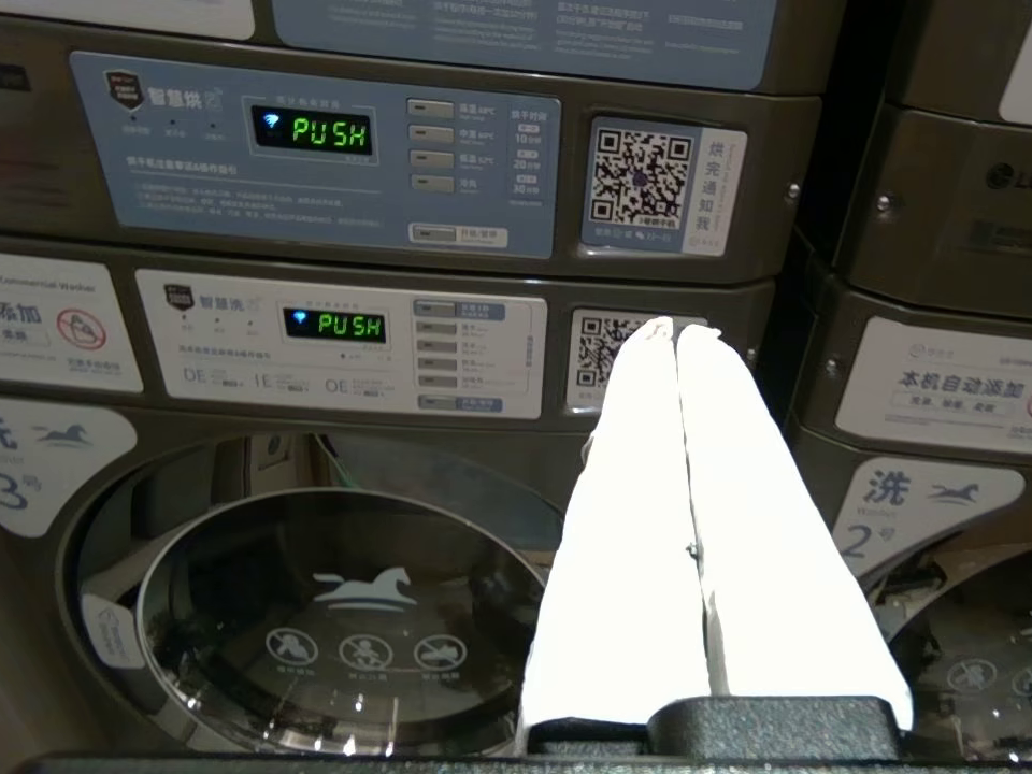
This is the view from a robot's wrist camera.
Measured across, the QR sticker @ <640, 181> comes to 63mm.
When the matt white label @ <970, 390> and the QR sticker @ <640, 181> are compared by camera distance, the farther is the matt white label.
